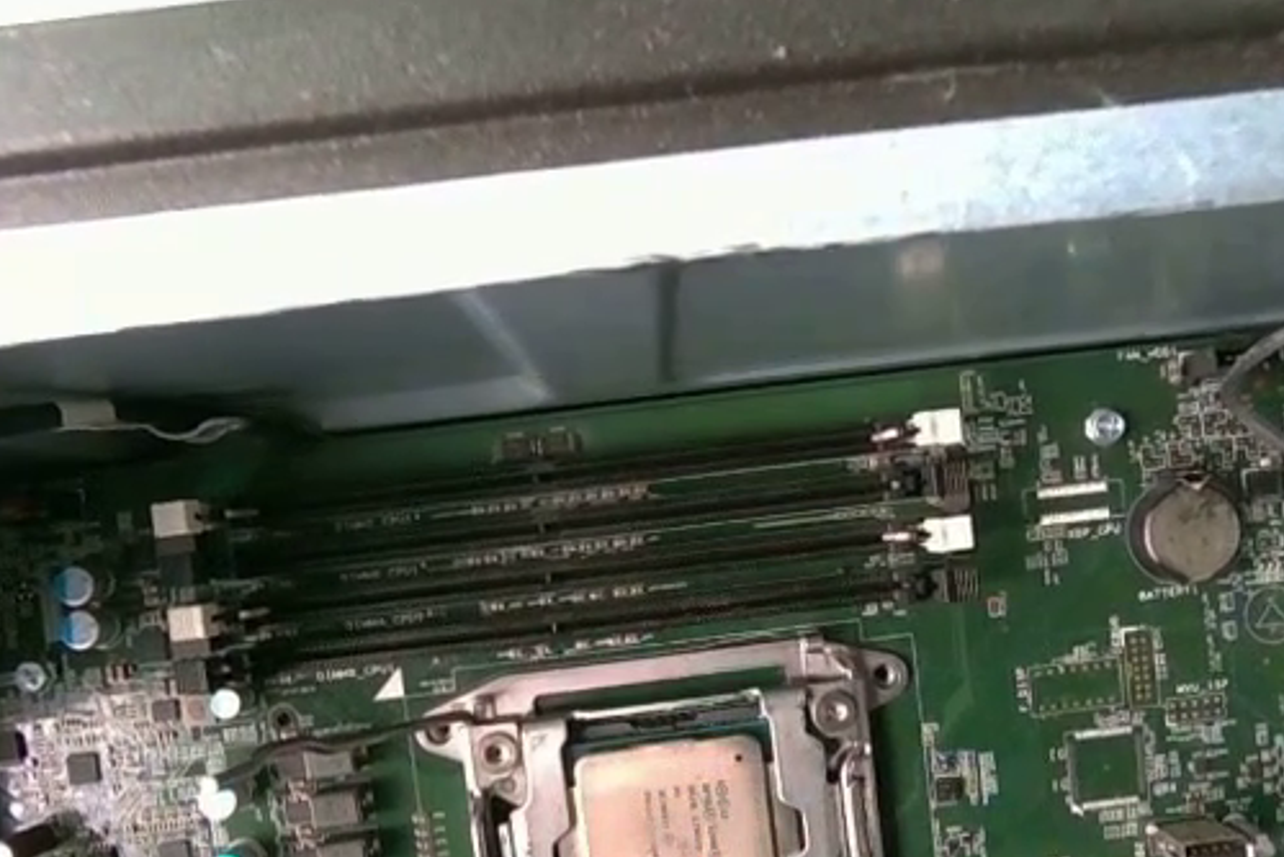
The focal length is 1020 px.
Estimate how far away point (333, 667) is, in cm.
21.1
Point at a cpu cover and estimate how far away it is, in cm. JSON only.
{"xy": [536, 832], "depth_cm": 20.6}
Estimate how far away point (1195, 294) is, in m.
0.172
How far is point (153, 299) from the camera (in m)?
0.063
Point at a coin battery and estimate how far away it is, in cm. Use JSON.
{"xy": [1190, 528], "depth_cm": 20.9}
